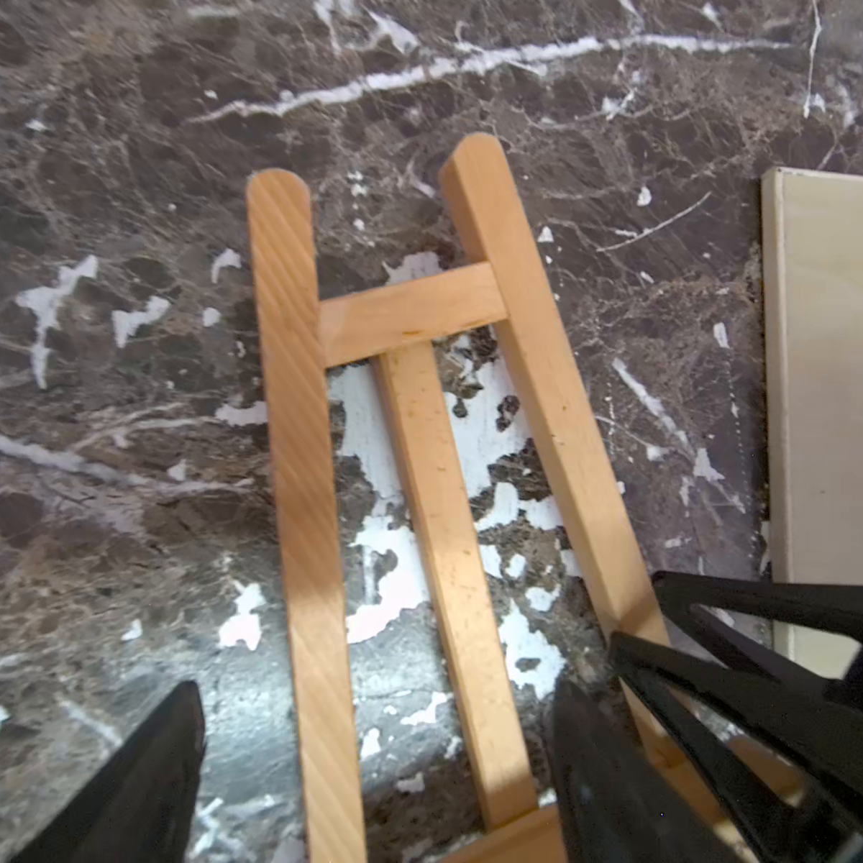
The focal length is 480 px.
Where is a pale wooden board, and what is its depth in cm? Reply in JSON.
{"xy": [277, 195], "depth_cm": 14.3}
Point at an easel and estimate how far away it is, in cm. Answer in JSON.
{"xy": [383, 321], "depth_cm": 15.2}
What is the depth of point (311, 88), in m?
0.179
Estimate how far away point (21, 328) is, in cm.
15.7
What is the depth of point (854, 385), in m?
0.230
